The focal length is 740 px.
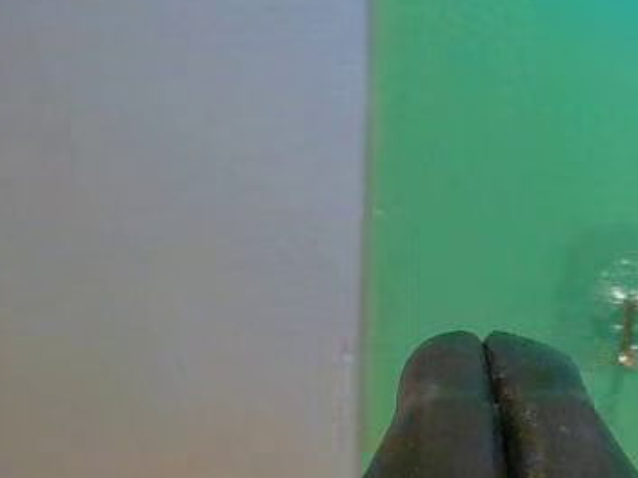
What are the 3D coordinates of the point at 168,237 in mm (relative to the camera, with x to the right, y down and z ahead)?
(-58, 0, 300)

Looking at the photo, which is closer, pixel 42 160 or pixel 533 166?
pixel 533 166

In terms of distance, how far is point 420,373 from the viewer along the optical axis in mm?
83

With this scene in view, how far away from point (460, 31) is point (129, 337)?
0.586 ft

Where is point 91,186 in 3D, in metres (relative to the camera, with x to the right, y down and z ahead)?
(-0.087, -0.020, 0.303)

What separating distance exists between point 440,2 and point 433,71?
0.023 m

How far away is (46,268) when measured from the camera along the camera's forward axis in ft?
1.039

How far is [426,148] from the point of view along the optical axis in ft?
0.865

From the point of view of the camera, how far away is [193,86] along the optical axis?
28.4 cm

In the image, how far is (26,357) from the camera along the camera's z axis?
0.329 meters

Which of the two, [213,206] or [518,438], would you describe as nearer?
[518,438]

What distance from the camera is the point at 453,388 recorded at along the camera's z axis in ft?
0.249

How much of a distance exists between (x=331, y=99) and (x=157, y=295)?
107 millimetres

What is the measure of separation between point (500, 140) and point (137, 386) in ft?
0.594

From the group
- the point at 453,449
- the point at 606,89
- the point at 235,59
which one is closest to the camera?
the point at 453,449

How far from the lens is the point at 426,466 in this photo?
6.4cm

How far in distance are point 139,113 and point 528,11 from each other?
14.7 centimetres

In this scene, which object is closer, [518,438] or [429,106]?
[518,438]

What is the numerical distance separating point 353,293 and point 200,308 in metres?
0.063

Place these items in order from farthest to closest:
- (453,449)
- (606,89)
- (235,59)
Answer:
(235,59), (606,89), (453,449)

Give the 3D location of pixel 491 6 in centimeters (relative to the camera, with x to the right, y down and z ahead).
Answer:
(5.8, -7.8, 24.9)

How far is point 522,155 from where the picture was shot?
0.837 feet

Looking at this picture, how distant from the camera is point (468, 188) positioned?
10.32 inches
